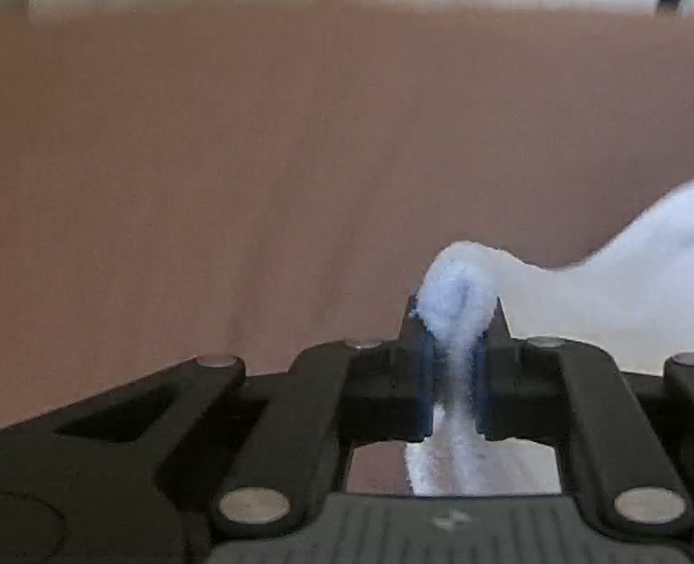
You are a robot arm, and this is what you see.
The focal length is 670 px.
[INFO] true distance the surface at <453, 521> to the surface at <617, 498> (cm): 1.7
[INFO] the surface at <453, 521> range from camera (cm): 6.7
[INFO] measured depth of the surface at <654, 473> (cm): 6.8
[INFO] d(the surface at <500, 525>, the surface at <654, 473>) (cm): 1.9
[INFO] more distant of the surface at <500, 525> / the surface at <609, 387>: surface at <609, 387>
[INFO] the surface at <479, 540> depth (from camera) (cm): 6.4
